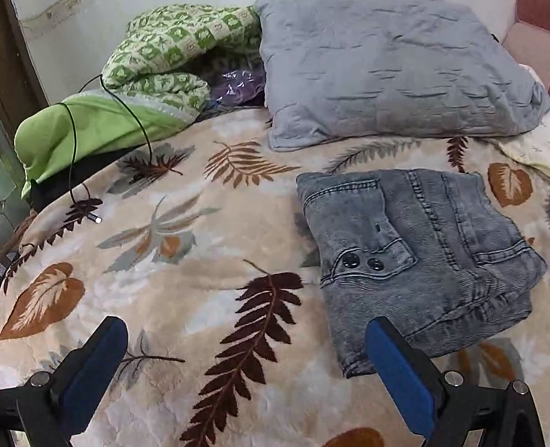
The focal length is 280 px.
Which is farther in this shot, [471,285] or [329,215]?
[329,215]

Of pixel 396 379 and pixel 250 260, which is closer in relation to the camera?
pixel 396 379

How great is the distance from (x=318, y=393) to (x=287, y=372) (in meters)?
0.032

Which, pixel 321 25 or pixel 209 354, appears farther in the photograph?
pixel 321 25

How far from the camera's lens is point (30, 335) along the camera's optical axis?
0.222m

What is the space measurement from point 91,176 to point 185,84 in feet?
0.900

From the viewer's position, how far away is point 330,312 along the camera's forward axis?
0.208 meters

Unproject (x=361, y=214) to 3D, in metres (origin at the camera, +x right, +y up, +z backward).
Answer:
(0.085, 0.009, -0.268)

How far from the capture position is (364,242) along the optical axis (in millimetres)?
245

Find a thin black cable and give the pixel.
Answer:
(74, 152)

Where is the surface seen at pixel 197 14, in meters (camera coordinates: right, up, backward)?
(-0.183, 0.549, -0.565)

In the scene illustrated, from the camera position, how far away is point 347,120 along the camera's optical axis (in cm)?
46.1

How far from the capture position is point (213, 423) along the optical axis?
0.171 m

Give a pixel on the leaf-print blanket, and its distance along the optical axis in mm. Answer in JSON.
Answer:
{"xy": [163, 253], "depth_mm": 315}

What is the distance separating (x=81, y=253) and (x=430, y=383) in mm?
414

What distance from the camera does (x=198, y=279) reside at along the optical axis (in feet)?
0.914

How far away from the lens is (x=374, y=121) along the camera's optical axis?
45.6 centimetres

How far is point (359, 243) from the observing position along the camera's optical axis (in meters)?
0.240

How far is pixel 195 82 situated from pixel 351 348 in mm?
572
